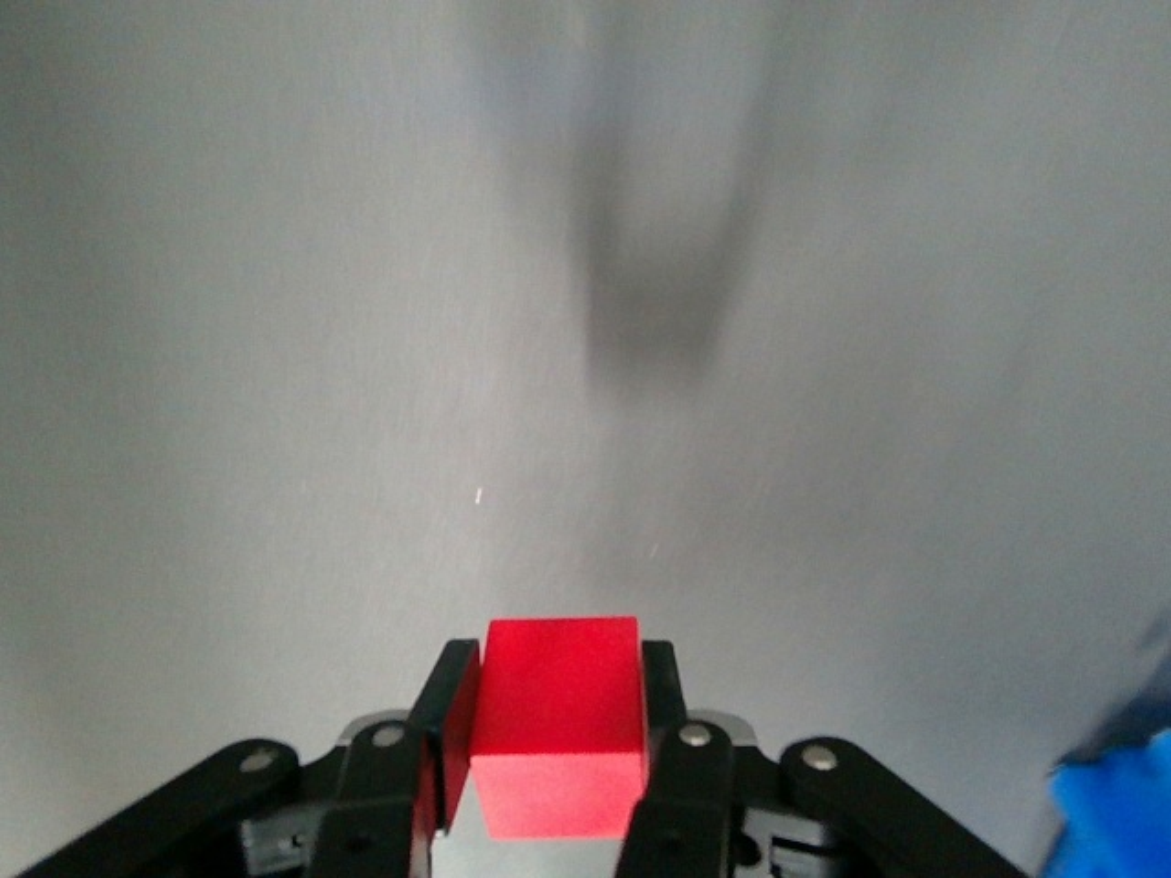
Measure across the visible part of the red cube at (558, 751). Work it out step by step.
Physical span ~ 4.3 cm
Edges: (556, 619), (560, 839)
Span in the image = sqrt((560 - 556)**2 + (839 - 619)**2) = 220 px
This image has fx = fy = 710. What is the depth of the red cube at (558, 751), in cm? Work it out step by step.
Distance = focal length * physical span / span in the image = 710 * 4.3 / 220 = 13.9 cm
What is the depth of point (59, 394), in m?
0.232
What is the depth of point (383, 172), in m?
0.200
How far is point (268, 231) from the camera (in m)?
0.208
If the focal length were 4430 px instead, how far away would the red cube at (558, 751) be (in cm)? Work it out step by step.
Distance = focal length * physical span / span in the image = 4430 * 4.3 / 220 = 86.6 cm
